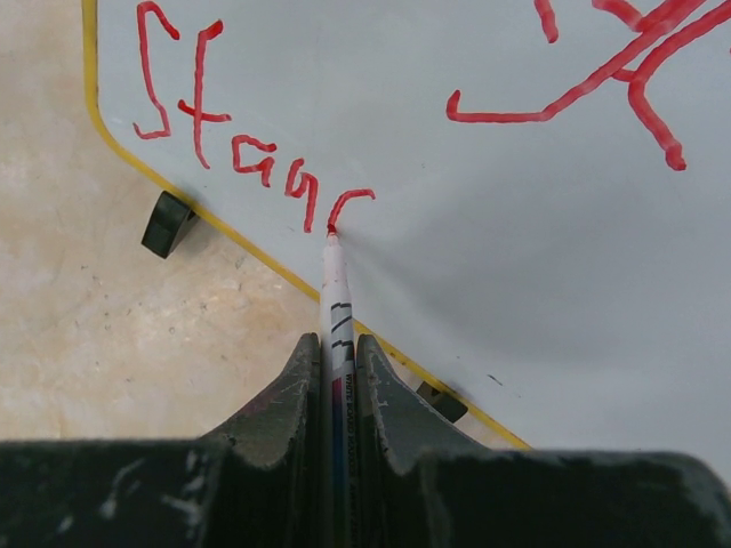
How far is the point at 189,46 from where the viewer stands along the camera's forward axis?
16.2 cm

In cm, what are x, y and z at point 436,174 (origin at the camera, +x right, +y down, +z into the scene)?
(2.2, -3.1, 15.2)

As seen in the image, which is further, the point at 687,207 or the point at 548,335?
the point at 548,335

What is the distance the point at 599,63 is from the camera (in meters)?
0.11

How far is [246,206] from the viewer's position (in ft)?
0.66

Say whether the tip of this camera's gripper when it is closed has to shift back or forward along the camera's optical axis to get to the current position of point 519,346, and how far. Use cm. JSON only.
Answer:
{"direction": "forward", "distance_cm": 3.5}

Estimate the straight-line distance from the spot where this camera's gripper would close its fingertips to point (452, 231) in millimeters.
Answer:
52

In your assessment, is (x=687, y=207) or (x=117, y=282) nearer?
(x=687, y=207)

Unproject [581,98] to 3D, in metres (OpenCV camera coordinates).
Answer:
(0.053, -0.043, 0.121)

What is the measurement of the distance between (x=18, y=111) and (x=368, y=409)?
249 millimetres

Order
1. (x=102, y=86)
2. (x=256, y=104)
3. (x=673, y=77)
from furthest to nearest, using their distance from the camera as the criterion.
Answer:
(x=102, y=86), (x=256, y=104), (x=673, y=77)

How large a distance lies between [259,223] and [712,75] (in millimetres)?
156

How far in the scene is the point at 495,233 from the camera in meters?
0.16

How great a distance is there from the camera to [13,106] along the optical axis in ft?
0.78

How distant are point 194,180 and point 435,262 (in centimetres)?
10.7

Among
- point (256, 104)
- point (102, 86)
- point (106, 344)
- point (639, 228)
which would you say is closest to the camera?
point (639, 228)

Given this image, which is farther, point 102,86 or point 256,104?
point 102,86

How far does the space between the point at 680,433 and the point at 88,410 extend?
0.834 feet

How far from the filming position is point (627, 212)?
0.13 m

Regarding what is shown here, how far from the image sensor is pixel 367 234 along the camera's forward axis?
0.18 meters

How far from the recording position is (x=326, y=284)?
159mm

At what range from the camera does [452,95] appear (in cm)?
13.4

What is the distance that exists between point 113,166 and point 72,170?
2.0 cm

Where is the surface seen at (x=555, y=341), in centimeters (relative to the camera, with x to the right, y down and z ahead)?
(6.7, 2.4, 17.4)

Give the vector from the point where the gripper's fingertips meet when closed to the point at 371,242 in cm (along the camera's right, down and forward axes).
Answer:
(0.8, -3.3, 3.5)

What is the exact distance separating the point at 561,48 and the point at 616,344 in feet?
0.32

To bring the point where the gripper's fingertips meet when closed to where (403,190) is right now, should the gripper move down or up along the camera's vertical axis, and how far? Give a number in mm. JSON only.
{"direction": "up", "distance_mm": 49}
